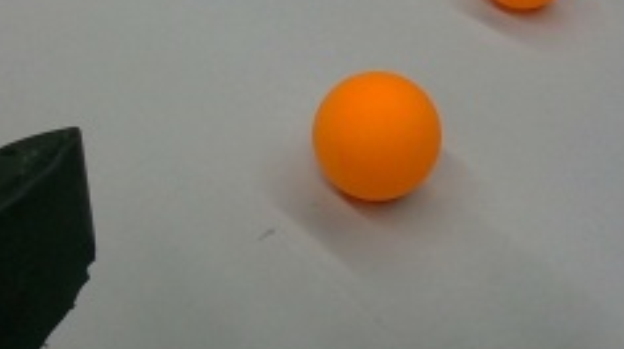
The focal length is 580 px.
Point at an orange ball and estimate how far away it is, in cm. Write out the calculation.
Pixel: (376, 125)
Opposite edges: (313, 136), (440, 136)
Apparent size = 440 - 313 = 127 px
True size ~ 3.8 cm
Distance from the camera = focal length * true size / apparent size = 580 * 3.8 / 127 = 17.4 cm
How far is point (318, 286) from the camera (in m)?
0.167
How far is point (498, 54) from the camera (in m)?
0.245
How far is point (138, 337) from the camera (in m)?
0.154
